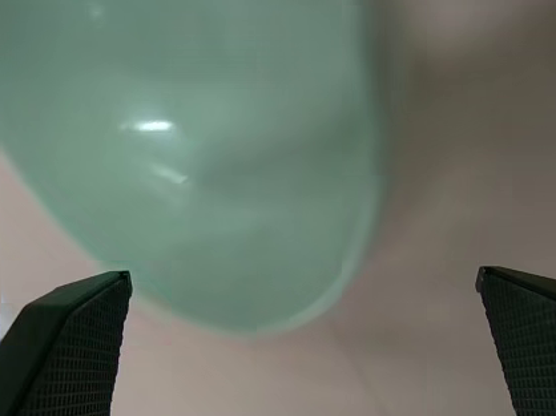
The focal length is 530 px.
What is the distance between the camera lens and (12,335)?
0.07m

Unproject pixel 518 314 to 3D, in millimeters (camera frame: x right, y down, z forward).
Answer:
(41, 18, 91)

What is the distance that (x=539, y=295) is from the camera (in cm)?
8.4

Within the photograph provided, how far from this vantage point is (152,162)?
0.617 feet

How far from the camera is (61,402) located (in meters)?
0.07

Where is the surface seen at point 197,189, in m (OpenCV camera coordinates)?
(-0.029, -0.006, 0.187)

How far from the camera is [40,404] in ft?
0.20

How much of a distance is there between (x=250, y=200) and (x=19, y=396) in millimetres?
123

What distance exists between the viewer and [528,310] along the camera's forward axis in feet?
0.29

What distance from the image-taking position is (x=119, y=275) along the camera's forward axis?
0.316 feet

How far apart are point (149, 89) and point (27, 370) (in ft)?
0.43

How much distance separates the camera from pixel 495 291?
0.10 meters

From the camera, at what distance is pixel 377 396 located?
0.711ft

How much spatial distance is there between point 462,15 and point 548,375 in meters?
0.08

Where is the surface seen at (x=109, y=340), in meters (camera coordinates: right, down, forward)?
(-0.029, 0.023, 0.089)
